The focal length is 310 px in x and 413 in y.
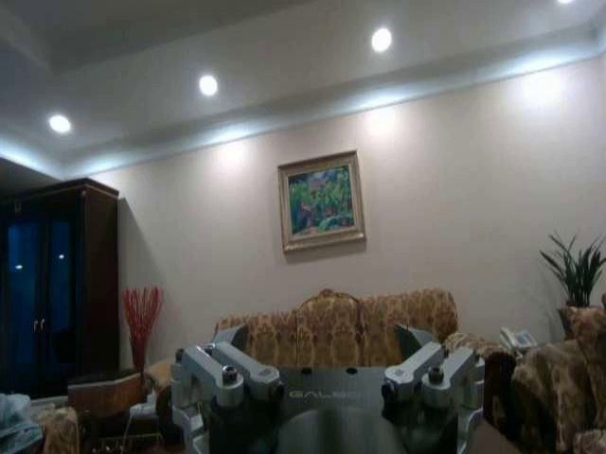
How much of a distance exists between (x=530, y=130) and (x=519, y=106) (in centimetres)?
20.0

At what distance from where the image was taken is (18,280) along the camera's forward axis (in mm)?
2980

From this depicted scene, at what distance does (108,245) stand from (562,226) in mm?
4301

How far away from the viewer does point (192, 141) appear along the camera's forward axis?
10.869ft

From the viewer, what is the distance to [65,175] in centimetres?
352.2

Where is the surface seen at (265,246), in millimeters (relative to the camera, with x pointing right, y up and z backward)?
(-393, -106, -3048)

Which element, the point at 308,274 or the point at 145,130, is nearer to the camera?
the point at 308,274

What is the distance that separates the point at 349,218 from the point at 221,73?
5.015ft

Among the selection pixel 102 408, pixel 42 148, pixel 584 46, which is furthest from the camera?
pixel 42 148

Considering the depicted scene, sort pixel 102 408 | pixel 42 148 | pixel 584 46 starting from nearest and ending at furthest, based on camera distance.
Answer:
pixel 102 408, pixel 584 46, pixel 42 148

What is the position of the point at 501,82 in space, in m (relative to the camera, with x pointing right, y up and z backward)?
(1.841, 1.052, -2.873)

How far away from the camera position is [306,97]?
10.211ft

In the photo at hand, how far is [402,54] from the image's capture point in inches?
110.08

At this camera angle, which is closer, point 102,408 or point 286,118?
point 102,408

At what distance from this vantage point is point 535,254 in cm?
264.7

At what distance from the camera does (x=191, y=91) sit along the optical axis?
2.876 m

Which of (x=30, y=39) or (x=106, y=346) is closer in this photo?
(x=30, y=39)

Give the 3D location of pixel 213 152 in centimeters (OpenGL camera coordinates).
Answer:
(-97.4, 63.0, -326.4)

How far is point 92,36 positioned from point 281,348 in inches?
93.22

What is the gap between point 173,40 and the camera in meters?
2.326

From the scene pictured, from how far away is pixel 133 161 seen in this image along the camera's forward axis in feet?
11.187

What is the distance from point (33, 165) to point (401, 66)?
387.2 centimetres

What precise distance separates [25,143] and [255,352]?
2.932 m
